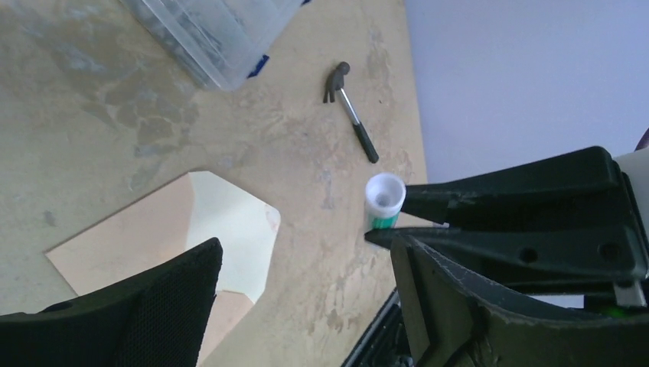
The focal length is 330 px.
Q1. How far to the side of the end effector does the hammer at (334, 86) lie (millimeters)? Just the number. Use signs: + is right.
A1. +16

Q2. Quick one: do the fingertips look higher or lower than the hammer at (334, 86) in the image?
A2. lower

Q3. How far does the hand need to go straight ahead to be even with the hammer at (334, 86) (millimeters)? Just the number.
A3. 308

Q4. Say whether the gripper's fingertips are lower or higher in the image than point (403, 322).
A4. higher

